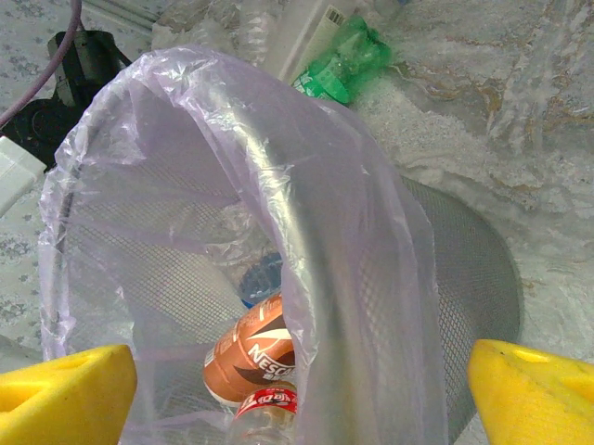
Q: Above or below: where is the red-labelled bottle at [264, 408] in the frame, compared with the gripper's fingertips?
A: The red-labelled bottle at [264, 408] appears below the gripper's fingertips in the frame.
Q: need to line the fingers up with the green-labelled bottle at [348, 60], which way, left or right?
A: I'd say right.
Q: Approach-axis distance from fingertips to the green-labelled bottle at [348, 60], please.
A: That'd be 33.7 cm.
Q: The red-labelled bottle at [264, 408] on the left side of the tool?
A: Yes.
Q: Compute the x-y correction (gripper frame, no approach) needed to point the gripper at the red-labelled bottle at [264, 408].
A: Move the gripper 2.2 cm left and 13.4 cm down.
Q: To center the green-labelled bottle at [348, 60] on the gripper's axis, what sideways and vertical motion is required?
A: You'd move 5.2 cm right and 6.5 cm up.
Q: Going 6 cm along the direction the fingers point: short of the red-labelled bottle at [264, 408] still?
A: Yes.
